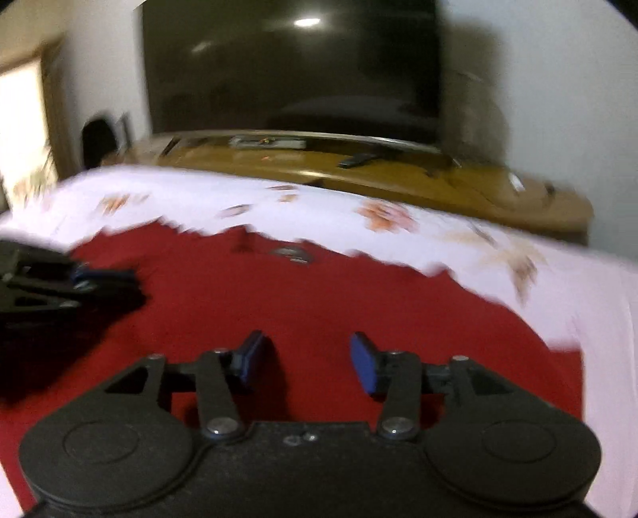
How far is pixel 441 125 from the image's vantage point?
1.964 ft

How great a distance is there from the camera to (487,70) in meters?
0.62

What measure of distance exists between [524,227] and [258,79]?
2.641 ft

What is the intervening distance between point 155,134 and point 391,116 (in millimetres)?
1007

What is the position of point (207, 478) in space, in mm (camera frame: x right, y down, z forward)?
(-18, 36, 40)

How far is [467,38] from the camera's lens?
23.13 inches

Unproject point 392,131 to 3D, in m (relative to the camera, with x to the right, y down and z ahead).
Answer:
(0.197, -0.353, 0.667)

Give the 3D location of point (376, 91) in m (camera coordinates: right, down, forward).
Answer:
(0.154, -0.445, 0.624)

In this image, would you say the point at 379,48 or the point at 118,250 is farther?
the point at 379,48

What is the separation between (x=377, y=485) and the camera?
0.04 metres

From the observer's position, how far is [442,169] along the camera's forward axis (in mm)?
686

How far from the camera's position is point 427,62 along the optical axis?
1.703 ft

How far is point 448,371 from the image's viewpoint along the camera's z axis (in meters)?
0.09

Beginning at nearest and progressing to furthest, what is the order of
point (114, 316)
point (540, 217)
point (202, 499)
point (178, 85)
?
1. point (202, 499)
2. point (114, 316)
3. point (540, 217)
4. point (178, 85)

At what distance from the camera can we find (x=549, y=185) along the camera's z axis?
641 mm

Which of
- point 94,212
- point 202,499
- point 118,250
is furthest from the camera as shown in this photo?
point 94,212

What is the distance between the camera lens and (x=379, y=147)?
752 mm

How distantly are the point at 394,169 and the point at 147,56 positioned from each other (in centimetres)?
111.4

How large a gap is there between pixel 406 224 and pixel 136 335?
255mm

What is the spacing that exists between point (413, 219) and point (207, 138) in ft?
3.36

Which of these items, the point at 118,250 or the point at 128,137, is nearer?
the point at 118,250

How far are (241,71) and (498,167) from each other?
844 millimetres

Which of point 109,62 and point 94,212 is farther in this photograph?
point 109,62
